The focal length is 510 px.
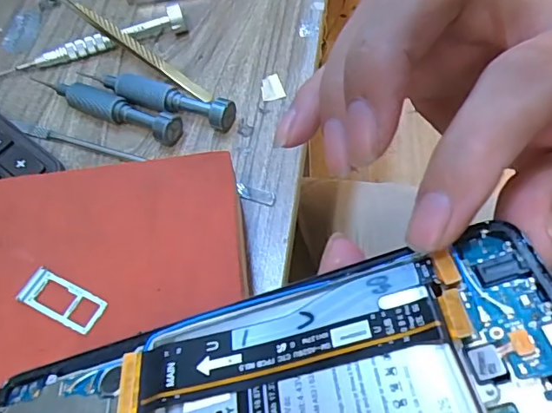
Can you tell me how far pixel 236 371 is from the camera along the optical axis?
0.13m

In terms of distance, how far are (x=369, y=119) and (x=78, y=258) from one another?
5.47 inches

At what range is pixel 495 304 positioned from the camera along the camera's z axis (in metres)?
0.12

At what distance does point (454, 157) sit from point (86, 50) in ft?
0.92

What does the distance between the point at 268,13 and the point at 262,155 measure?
4.72 inches

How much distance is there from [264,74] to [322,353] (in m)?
0.23

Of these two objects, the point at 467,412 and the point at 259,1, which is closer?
the point at 467,412

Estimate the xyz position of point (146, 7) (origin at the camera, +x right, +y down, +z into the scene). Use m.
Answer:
(-0.093, -0.143, 0.366)

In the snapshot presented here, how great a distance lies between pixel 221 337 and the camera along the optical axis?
0.451ft

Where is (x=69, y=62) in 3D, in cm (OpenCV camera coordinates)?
(-13.6, -9.5, 33.6)

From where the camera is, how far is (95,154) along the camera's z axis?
29.3 centimetres

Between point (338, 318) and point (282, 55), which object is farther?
point (282, 55)

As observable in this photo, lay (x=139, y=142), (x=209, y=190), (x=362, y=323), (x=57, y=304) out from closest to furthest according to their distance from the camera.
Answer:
(x=362, y=323), (x=57, y=304), (x=209, y=190), (x=139, y=142)

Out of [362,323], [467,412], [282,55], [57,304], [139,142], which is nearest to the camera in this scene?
[467,412]

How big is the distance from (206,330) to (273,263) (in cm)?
11.0

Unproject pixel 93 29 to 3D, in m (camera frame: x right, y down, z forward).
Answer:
(-0.120, -0.116, 0.336)

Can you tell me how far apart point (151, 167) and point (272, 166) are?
7.3cm

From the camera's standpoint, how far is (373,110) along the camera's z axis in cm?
13.2

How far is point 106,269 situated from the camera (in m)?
0.21

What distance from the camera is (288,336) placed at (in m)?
0.13

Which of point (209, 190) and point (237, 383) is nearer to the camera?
point (237, 383)

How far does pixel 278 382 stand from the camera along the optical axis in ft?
0.40

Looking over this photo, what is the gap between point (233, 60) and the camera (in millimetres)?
327
